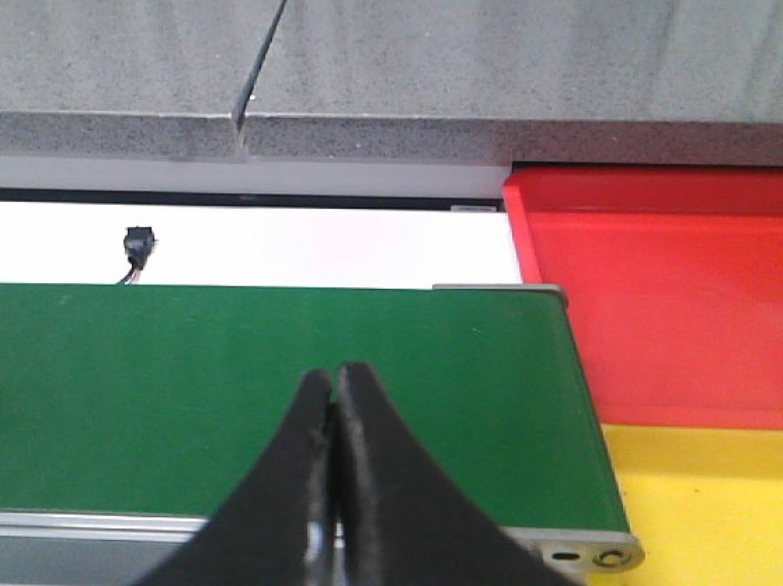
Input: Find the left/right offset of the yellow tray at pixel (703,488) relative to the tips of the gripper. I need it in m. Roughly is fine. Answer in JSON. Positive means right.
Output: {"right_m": 0.20}
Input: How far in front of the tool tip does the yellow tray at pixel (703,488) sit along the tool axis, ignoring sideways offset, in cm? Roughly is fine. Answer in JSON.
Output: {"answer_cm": 21}
